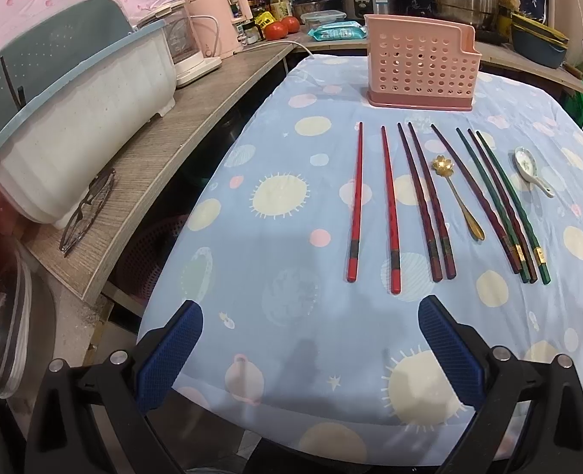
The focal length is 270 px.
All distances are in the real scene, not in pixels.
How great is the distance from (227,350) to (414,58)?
42.9 cm

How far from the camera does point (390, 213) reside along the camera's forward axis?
247 millimetres

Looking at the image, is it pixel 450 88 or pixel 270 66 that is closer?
pixel 450 88

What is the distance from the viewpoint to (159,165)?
307mm

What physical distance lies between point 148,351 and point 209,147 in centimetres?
46.0

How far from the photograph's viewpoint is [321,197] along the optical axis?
0.914 ft

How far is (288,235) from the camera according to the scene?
0.258 m

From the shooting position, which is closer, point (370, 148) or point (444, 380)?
point (444, 380)

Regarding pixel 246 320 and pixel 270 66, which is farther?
pixel 270 66

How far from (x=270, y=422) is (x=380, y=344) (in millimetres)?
104

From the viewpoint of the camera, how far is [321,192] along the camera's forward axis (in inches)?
11.12

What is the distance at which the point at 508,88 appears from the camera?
0.371m

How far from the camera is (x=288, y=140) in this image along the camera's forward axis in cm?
35.1

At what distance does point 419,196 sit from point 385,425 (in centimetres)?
21.7

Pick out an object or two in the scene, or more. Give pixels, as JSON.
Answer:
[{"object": "white dish-drainer bin", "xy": [79, 115]}]

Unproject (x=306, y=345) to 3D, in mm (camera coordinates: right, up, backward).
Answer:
(11, -84, -194)

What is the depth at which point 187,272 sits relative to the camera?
25.9 cm

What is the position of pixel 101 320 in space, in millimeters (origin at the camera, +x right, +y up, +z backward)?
(-262, -117, -280)
